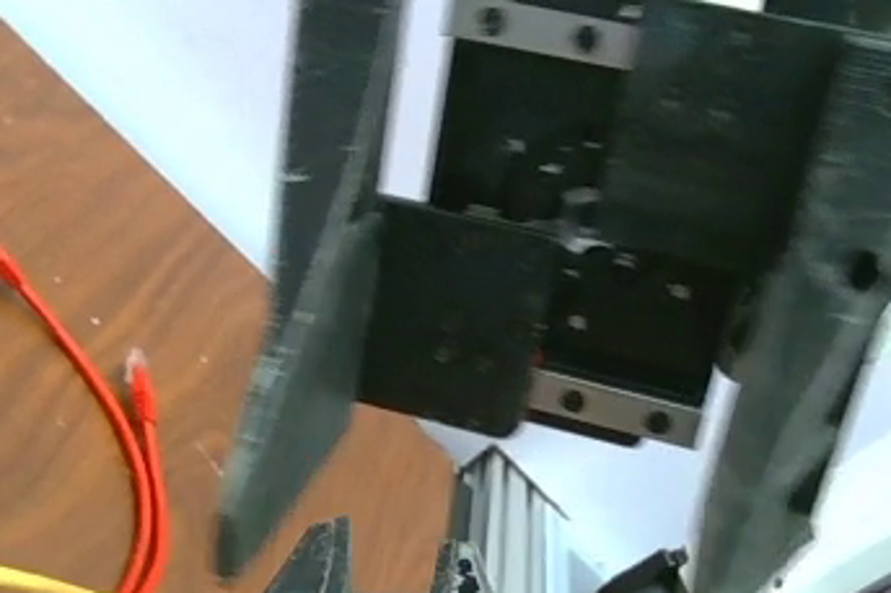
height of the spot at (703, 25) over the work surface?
31.9 cm
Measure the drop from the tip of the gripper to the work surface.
23.8 cm
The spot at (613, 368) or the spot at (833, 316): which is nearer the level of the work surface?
the spot at (613, 368)
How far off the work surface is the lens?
31.0 cm
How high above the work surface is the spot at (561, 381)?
24.9 cm
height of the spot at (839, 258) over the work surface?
31.2 cm
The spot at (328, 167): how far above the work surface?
25.1 cm
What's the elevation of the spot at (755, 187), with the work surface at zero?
30.8 cm
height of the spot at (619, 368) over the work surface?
25.9 cm
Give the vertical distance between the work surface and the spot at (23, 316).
0.0 cm
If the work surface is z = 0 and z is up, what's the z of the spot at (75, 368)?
0.0 cm
